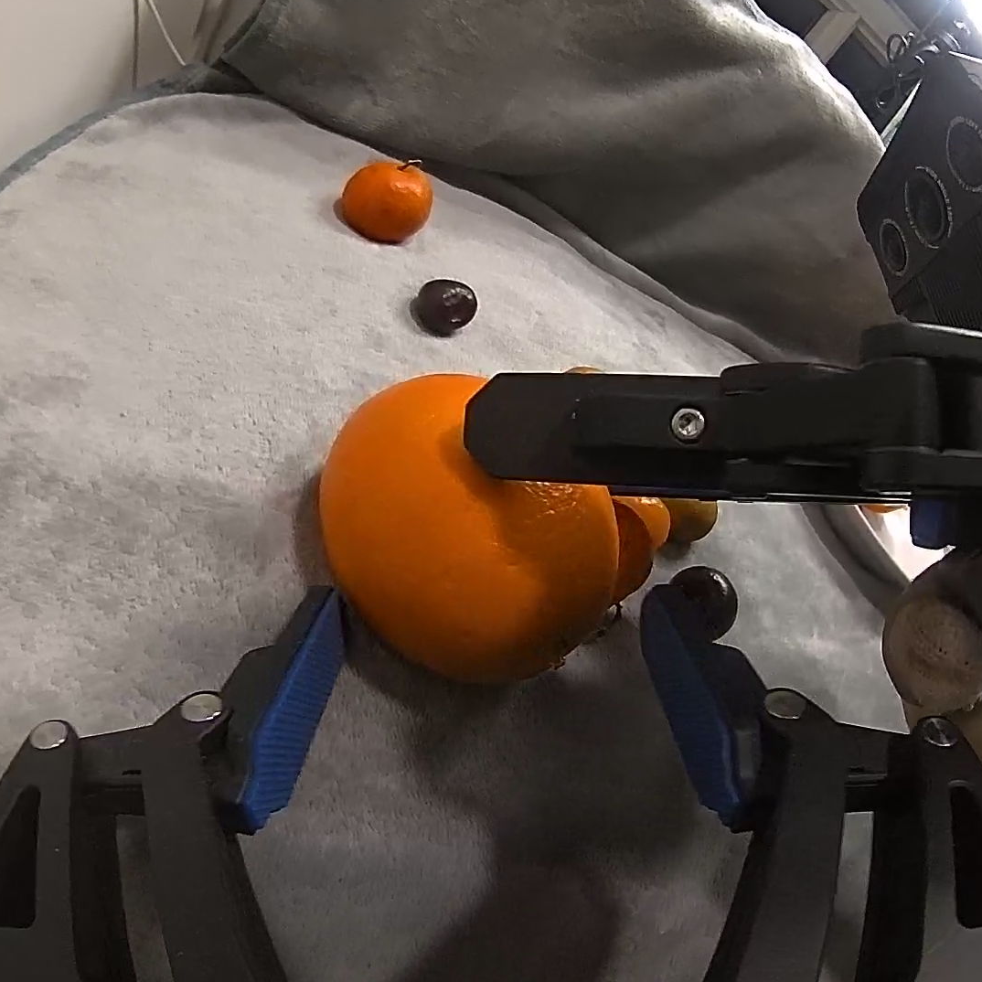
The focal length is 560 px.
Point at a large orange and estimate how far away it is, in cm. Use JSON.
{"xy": [485, 577], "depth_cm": 10.0}
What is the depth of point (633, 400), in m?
0.081
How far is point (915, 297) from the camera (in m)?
0.124
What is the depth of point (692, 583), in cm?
18.1
